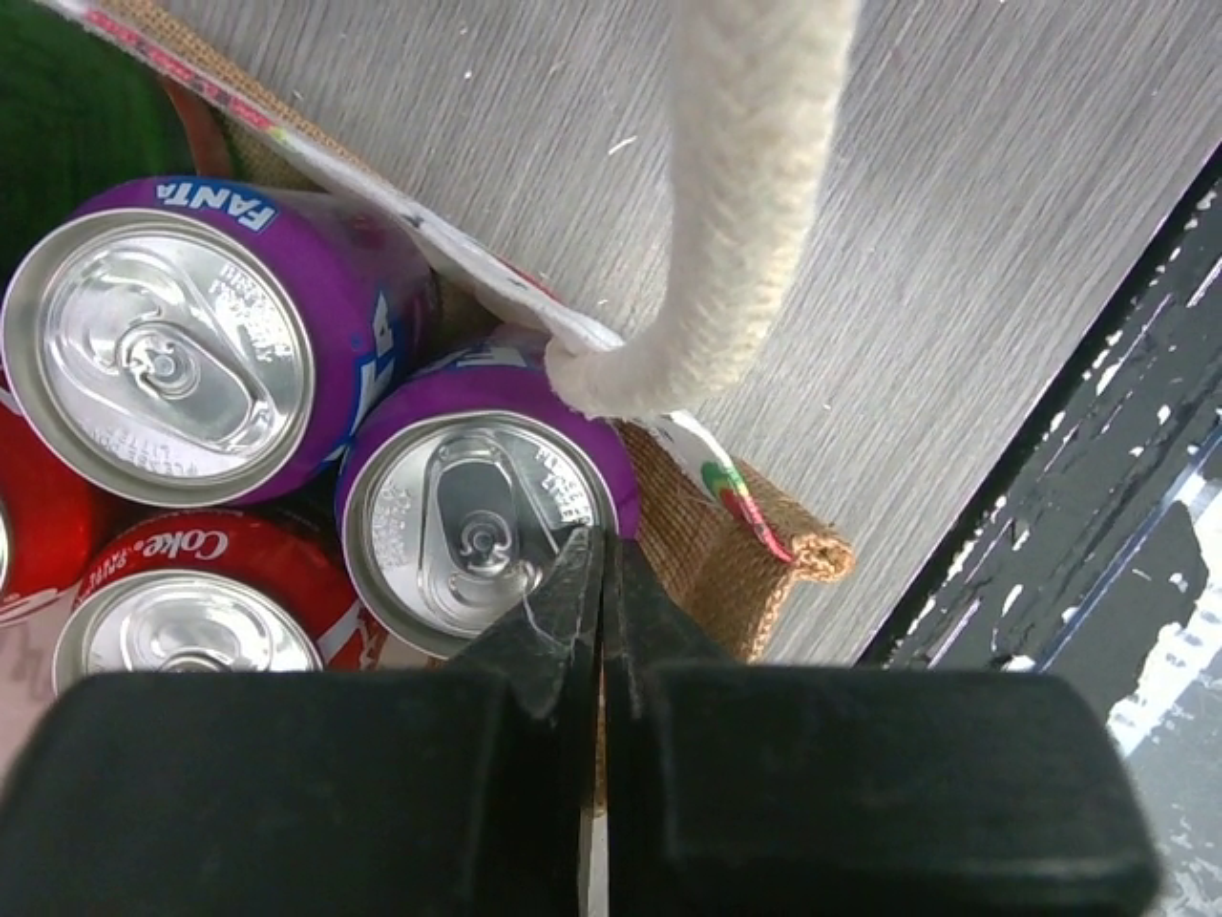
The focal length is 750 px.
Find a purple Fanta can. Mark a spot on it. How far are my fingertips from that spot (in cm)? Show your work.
Where the fingertips would meet: at (599, 547), depth ≈ 14.9 cm
Purple Fanta can: at (205, 333), depth ≈ 13.3 cm
Ahead = object depth − fingertip depth = 13.3 − 14.9 = -1.6 cm
Right of the fingertips ≈ -7.1 cm
Down from the fingertips ≈ -4.0 cm
Total distance = √(ahead² + right² + down²) = √((-1.6)² + (-7.1)² + (-4.0)²) = 8.3 cm
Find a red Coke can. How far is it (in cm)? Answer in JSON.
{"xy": [201, 591], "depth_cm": 14.5}
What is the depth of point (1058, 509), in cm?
28.6
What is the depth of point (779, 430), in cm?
26.8
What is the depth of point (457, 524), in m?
0.14
